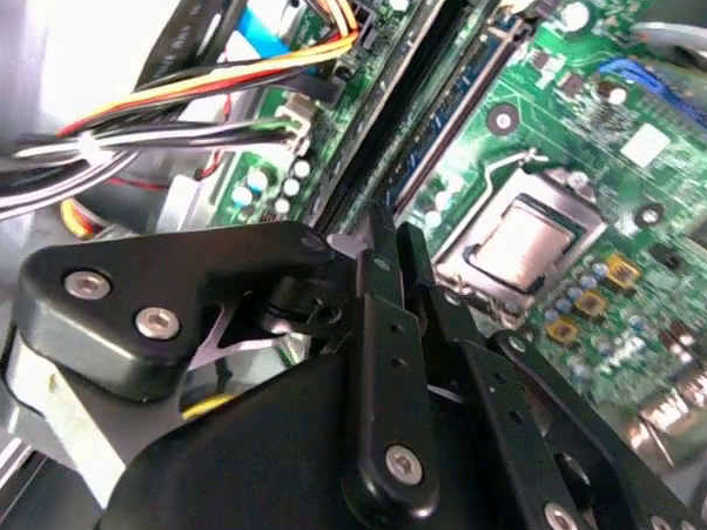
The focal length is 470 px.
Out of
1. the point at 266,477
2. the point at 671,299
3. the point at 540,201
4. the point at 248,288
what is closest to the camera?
the point at 266,477

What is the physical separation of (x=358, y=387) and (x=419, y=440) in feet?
0.04

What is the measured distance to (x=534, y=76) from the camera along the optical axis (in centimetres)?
16.4

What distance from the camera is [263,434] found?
0.221ft

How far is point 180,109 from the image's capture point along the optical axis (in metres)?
0.13

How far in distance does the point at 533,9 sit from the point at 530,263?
0.323 feet

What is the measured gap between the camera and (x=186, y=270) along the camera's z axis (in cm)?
8.6

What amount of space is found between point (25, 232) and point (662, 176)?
0.24 metres

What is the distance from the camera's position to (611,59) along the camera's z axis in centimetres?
15.9

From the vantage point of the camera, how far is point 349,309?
109 mm

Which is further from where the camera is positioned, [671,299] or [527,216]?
[671,299]

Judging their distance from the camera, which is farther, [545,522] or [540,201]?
[540,201]

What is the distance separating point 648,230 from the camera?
192mm

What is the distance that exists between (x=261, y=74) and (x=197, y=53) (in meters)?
0.02

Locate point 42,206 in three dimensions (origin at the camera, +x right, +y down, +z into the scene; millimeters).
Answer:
(-93, -18, 139)

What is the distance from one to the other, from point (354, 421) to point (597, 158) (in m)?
0.15

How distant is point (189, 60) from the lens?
4.83 inches

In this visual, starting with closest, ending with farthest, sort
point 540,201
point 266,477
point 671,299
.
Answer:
point 266,477 < point 540,201 < point 671,299

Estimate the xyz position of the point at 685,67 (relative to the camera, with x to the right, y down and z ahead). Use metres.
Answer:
(0.093, -0.056, 0.130)

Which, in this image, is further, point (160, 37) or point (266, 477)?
point (160, 37)

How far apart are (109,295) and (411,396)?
5.2cm

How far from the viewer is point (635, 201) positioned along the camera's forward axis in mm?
186

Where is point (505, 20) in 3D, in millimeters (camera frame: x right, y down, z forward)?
(47, -75, 143)
